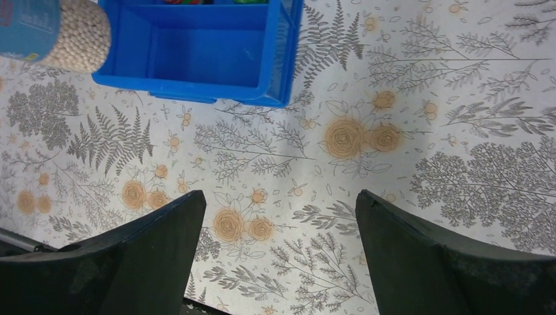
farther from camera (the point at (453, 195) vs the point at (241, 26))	the point at (241, 26)
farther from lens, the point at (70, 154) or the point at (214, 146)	the point at (70, 154)
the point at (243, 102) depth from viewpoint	32.9 cm
